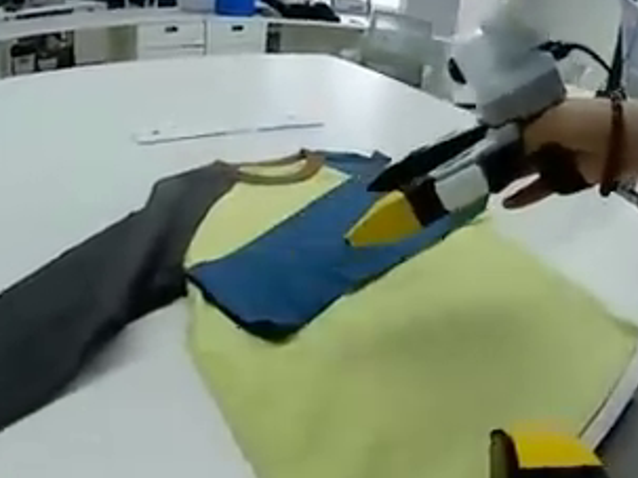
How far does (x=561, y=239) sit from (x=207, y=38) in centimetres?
236.7

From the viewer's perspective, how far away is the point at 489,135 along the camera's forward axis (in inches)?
11.24

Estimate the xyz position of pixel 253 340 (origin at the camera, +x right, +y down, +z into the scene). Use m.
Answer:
(-0.042, 0.067, 0.286)

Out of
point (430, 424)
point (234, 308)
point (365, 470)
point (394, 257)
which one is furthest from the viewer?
point (394, 257)

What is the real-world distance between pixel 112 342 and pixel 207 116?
478mm

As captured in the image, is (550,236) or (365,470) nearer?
(365,470)

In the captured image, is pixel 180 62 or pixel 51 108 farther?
pixel 180 62

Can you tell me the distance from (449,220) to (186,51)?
2.289 meters

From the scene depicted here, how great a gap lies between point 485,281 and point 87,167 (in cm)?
44.9

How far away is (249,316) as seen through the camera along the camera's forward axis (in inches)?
11.73

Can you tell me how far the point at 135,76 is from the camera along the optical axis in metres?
0.867

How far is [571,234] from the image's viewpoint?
512mm

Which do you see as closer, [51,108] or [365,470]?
[365,470]

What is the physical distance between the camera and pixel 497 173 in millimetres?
286

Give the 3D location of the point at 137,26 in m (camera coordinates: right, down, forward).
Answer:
(-0.929, -1.174, 2.075)

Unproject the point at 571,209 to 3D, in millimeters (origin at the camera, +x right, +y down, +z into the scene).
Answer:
(384, -45, 591)

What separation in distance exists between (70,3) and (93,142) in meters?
5.113

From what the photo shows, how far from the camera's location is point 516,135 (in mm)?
272

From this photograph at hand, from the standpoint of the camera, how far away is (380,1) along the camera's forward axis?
5.381 metres

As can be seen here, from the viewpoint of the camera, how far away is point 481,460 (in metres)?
0.232

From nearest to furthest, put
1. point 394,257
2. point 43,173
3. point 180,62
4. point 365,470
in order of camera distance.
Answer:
point 365,470 → point 394,257 → point 43,173 → point 180,62

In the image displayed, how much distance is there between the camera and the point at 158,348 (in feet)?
0.870

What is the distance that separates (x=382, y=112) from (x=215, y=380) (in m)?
0.680
